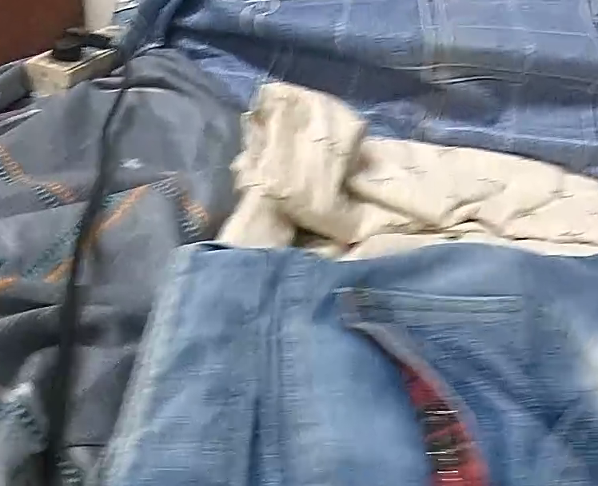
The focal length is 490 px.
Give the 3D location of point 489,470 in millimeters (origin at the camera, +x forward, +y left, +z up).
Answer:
(134, -60, -70)

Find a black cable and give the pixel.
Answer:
(92, 207)

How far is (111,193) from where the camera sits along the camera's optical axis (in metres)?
0.28

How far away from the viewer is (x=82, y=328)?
0.694 feet

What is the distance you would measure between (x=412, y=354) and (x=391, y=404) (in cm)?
2.1

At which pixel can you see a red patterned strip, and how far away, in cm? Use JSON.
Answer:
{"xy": [454, 458], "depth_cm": 13.6}

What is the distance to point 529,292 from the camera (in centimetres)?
20.3

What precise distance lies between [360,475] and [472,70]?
36.3 cm

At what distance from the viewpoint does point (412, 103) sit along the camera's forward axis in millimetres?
430

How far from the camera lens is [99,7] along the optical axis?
2.714ft

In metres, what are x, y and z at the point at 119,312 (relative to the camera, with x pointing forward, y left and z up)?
(0.232, 0.090, -0.030)

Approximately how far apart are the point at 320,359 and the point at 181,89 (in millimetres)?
348

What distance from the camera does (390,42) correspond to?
389mm

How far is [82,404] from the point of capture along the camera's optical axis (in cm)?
18.9

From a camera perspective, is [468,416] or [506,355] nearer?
[468,416]

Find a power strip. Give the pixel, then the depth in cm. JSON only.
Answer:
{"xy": [70, 71], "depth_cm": 41.8}

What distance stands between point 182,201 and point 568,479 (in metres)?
0.25

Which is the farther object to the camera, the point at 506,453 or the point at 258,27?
the point at 258,27

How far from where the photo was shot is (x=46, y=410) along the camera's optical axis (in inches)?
6.79
